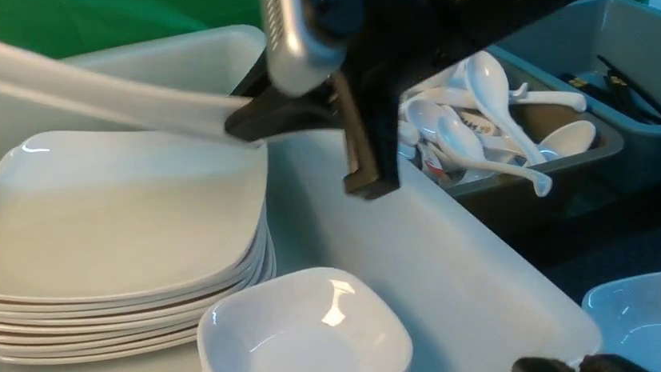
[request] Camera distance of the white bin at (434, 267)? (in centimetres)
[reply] 47.0
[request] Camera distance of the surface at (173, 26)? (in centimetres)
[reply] 74.7
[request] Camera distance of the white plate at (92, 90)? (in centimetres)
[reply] 38.0
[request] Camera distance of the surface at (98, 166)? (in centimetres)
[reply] 65.7
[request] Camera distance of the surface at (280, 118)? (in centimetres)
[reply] 38.0
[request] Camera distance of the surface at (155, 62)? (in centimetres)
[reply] 71.7
